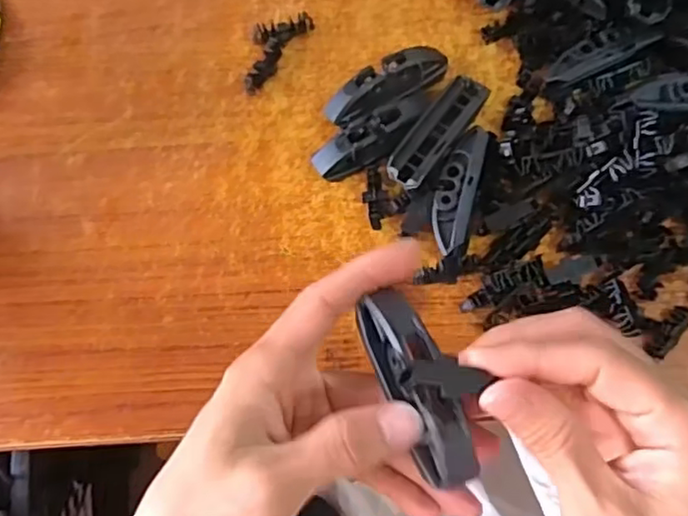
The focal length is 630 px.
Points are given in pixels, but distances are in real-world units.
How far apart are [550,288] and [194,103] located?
0.219m

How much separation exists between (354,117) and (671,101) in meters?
0.167

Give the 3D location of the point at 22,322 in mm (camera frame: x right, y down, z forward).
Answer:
(-165, 33, 325)

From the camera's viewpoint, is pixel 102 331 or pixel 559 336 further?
pixel 102 331

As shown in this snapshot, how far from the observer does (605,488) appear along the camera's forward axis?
194 millimetres

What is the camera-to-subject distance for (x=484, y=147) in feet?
1.069

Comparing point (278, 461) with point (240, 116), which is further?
point (240, 116)

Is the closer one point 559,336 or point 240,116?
point 559,336

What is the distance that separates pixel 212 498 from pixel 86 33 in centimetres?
29.1

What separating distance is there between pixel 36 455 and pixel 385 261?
49.9 centimetres

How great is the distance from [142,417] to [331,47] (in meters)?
0.230

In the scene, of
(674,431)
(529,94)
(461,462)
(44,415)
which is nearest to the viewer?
(674,431)

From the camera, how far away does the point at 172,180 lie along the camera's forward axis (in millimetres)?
347

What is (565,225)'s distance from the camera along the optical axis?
1.087 feet

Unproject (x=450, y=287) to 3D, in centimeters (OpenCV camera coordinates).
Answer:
(5.5, 1.5, 32.6)

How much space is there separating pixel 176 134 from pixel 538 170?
19.8cm

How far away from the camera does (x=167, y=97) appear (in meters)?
0.362

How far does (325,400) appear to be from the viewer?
0.240 metres

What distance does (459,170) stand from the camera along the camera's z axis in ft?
1.072

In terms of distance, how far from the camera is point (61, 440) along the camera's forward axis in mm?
312

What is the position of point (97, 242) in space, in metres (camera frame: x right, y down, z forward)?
(-0.132, -0.008, 0.339)

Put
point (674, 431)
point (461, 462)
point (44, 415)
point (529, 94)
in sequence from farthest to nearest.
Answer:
point (529, 94), point (44, 415), point (461, 462), point (674, 431)

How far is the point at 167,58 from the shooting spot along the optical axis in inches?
14.59
